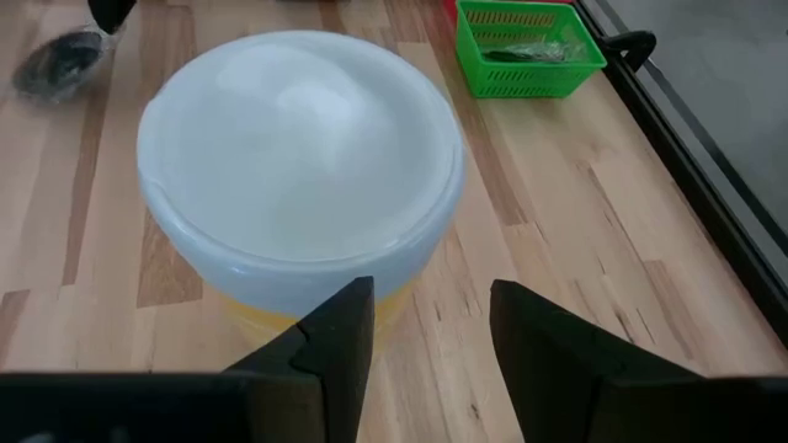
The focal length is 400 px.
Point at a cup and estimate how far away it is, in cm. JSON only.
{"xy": [302, 167], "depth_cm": 12.5}
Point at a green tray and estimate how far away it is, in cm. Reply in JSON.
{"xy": [496, 23], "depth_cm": 49.6}
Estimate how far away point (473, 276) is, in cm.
35.0
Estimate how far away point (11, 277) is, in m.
0.294
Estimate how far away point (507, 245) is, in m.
0.371
